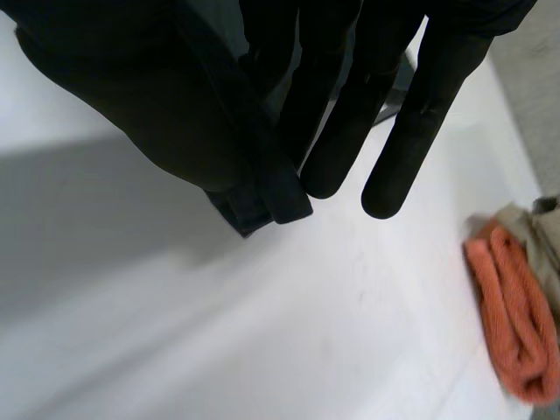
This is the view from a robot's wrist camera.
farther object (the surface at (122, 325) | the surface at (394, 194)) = The surface at (122, 325).
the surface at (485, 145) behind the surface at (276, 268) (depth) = 29.0 centimeters.
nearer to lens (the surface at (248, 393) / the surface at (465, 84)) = The surface at (248, 393).
